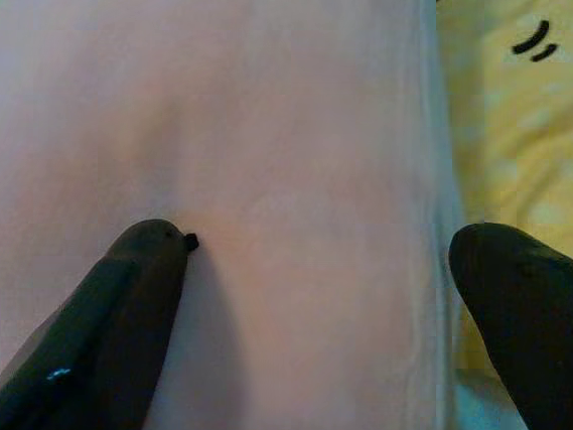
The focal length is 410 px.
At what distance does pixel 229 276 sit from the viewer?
0.340 feet

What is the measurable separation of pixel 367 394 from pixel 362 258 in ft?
0.10

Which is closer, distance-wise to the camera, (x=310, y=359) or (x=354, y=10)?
(x=310, y=359)

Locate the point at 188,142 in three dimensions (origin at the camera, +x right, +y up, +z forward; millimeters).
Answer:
(-27, 20, 113)

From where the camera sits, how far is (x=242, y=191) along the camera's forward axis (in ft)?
0.37

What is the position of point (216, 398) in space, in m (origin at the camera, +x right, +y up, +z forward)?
(-0.016, -0.041, 0.092)

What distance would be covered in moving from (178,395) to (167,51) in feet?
0.31

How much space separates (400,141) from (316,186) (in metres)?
0.03

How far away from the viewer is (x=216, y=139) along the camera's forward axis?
0.378 ft

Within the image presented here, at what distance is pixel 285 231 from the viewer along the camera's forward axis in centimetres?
10.8

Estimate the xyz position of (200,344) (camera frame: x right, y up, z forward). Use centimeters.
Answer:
(-2.0, -3.0, 9.6)

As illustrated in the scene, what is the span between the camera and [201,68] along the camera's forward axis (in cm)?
12.0

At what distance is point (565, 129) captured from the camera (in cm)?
18.6

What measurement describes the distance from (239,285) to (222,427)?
0.03 metres

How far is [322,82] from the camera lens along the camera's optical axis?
12.8 cm

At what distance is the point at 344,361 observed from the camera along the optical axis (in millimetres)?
95

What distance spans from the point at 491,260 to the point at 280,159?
2.36 inches

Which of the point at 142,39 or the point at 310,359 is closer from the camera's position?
the point at 310,359

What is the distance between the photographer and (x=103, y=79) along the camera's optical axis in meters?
0.12
